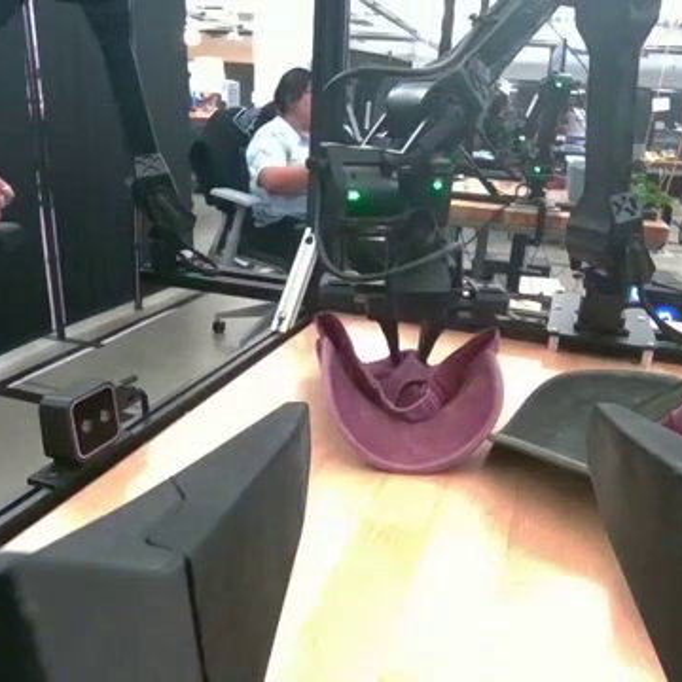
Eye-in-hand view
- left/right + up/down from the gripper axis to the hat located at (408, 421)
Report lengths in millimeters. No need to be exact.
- Aligning the claw with the hat located at (408, 421) in gripper coordinates takes 6 millimetres right and 182 millimetres down.
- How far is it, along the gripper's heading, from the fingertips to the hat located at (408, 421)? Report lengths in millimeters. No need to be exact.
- The fingertips would draw level with the hat located at (408, 421) after a forward move of 355 millimetres.
